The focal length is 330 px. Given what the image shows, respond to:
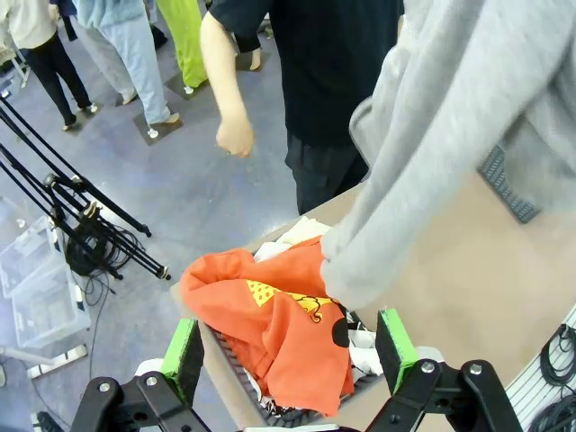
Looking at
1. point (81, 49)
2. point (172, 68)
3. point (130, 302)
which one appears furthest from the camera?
point (81, 49)

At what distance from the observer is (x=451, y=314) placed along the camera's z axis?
60.7cm

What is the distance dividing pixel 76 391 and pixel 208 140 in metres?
1.719

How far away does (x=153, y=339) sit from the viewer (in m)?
1.461

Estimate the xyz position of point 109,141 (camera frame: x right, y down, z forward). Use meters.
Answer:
(-1.314, -0.557, 2.127)

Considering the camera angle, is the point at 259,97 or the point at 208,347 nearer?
the point at 208,347

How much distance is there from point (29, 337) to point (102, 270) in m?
0.646

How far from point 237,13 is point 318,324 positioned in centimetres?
57.7

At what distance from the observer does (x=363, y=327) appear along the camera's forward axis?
1.603 feet

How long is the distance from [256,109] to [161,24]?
1837mm

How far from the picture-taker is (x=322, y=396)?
0.430 metres

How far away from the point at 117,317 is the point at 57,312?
44.6cm

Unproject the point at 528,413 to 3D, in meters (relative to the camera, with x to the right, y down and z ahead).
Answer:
(0.656, 0.532, 0.578)

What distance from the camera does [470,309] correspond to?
1.982 ft

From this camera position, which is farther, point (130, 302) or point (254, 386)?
point (130, 302)

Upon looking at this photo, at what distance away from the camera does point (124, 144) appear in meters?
2.096

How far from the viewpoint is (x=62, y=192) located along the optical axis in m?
0.973

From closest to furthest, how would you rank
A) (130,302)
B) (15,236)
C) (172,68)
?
(130,302)
(15,236)
(172,68)

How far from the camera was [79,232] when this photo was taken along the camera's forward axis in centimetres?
174.8

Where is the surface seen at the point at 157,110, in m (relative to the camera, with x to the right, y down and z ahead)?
(-0.833, -0.692, 1.925)

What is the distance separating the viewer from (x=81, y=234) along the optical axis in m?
1.743

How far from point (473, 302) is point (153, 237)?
161.4 centimetres
